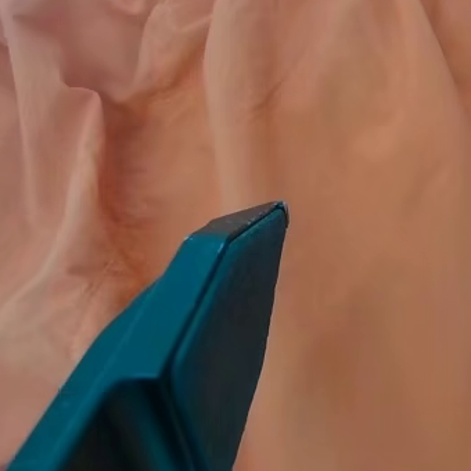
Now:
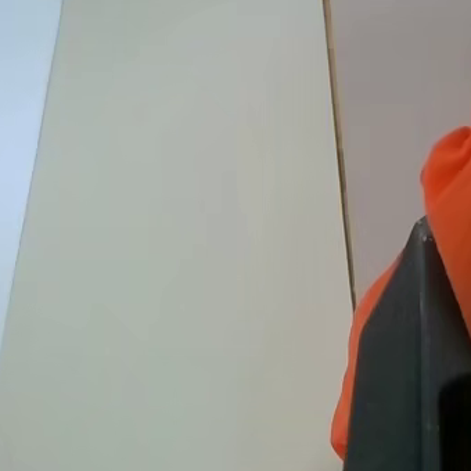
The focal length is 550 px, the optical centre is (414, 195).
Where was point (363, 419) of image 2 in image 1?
on the gripper
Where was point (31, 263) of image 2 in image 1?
out of view
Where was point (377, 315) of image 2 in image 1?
on the gripper
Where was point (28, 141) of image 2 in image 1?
out of view
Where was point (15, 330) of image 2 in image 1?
out of view
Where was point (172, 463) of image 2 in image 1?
out of view
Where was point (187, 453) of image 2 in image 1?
out of view
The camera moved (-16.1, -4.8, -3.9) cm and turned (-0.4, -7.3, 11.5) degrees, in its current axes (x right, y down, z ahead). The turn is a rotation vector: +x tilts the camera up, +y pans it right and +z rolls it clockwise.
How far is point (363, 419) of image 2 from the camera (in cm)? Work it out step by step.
Match in image 1: it moves with the camera, so can't triangulate
Depth ≈ 5.7 cm
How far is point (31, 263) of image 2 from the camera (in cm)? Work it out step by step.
Match in image 1: out of view, so can't triangulate
Depth ≈ 57.6 cm
